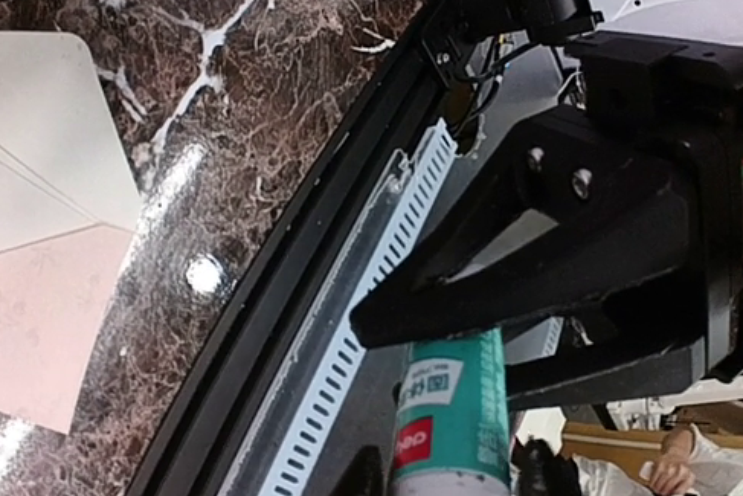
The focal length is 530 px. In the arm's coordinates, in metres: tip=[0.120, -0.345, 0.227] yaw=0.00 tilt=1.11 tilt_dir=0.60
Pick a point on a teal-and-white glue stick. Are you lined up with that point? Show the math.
Teal-and-white glue stick: at (449, 473)
Where the gripper would land if it went straight down: (73, 329)
Error right in the picture ≈ -0.014 m, after correcting for the viewing angle (in raw pixels, the point is right of the landing spot)
Error up in the picture ≈ 0.005 m, after correcting for the viewing angle (in raw pixels, the point is below the landing spot)
Picture right, in the arm's axes = (cos(yaw), sin(yaw)) = (cos(0.00), sin(0.00)) = (1.000, 0.000)
Picture up, in the arm's axes = (-sin(yaw), cos(yaw)) = (0.000, 1.000)
Move = error right × picture right + error up × picture up = -0.014 × (1.000, 0.000) + 0.005 × (0.000, 1.000) = (-0.014, 0.005) m
Goal = tip + move = (0.120, -0.345) + (-0.014, 0.005) = (0.106, -0.340) m
Length of the move = √((-0.014)² + 0.005²) = 0.015 m
Lined up (within 0.02 m)? 0.015 < 0.02, so yes
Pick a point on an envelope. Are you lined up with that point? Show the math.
Envelope: at (52, 196)
Where the gripper would land if it went straight down: (73, 329)
Error right in the picture ≈ -0.012 m
Error up in the picture ≈ 0.064 m
Picture right, in the arm's axes = (cos(yaw), sin(yaw)) = (cos(0.00), sin(0.00)) = (1.000, 0.000)
Picture up, in the arm's axes = (-sin(yaw), cos(yaw)) = (0.000, 1.000)
Move = error right × picture right + error up × picture up = -0.012 × (1.000, 0.000) + 0.064 × (0.000, 1.000) = (-0.012, 0.064) m
Goal = tip + move = (0.120, -0.345) + (-0.012, 0.064) = (0.108, -0.281) m
Length of the move = √((-0.012)² + 0.064²) = 0.065 m
Lined up (within 0.02 m)? 0.065 ≥ 0.02, so no
